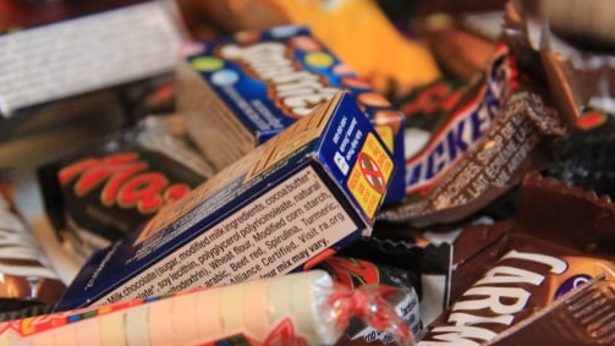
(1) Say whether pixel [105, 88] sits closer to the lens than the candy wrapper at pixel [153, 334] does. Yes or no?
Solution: No
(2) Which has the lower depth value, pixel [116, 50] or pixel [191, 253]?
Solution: It looks like pixel [191, 253] is nearer.
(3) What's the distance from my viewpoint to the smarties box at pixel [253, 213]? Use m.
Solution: About 0.208 meters.
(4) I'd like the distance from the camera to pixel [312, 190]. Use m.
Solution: About 0.204 meters from the camera.
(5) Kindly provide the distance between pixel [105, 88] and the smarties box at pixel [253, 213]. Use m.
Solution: My estimate is 0.084 meters.
